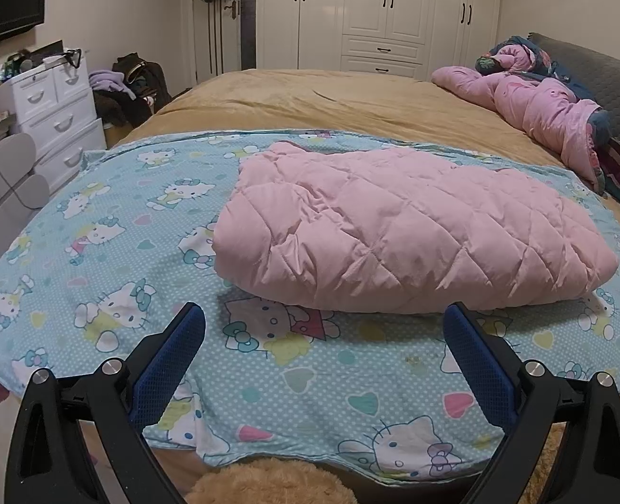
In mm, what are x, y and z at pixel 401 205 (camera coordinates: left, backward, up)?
(-97, -297, 49)

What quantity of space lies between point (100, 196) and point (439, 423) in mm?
653

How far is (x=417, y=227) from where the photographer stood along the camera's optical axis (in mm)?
278

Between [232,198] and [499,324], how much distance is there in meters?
0.347

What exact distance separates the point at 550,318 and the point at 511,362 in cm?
35.4

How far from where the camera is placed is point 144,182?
1.680 ft

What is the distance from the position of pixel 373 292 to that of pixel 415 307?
55 mm

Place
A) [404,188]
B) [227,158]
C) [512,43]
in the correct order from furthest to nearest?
[512,43] → [227,158] → [404,188]

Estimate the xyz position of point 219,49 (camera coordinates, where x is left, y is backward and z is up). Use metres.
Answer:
(1.005, -2.471, 2.123)

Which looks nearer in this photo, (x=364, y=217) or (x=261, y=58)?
(x=364, y=217)

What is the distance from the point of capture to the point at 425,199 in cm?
30.6

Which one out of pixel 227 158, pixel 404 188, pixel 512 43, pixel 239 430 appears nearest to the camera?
pixel 239 430

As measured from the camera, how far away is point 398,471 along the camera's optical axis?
0.197 m

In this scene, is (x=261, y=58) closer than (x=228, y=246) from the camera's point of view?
No

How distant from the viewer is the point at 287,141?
25.79 inches

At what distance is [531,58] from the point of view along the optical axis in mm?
968

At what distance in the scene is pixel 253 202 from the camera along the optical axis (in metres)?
0.285

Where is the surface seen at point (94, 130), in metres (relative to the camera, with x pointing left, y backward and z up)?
(1.193, -1.177, 0.624)

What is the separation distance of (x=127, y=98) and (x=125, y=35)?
0.981m

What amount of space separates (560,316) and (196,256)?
516 mm

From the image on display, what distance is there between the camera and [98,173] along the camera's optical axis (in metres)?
0.542

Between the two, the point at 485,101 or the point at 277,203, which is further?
the point at 485,101

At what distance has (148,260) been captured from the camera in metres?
0.362
